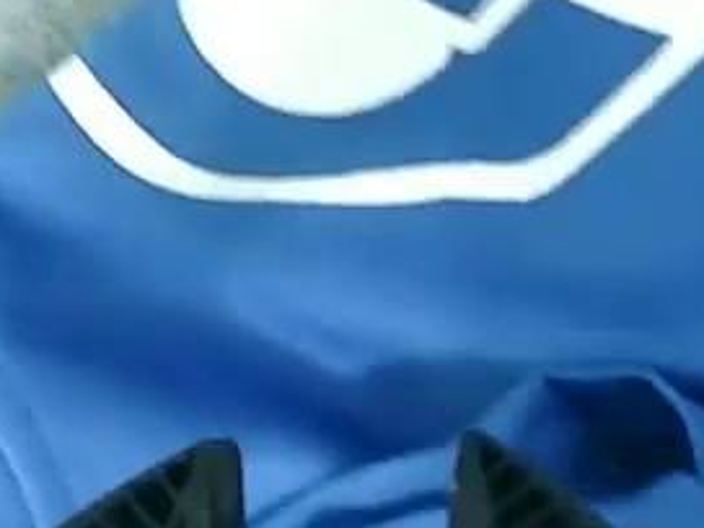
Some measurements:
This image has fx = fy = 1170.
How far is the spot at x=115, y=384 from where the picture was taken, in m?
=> 0.142 m
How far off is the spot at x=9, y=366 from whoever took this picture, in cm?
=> 13.8 cm
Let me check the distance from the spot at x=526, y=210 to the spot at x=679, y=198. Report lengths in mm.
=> 19 mm
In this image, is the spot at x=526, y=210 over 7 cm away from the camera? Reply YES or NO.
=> YES
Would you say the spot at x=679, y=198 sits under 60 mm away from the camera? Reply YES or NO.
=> NO
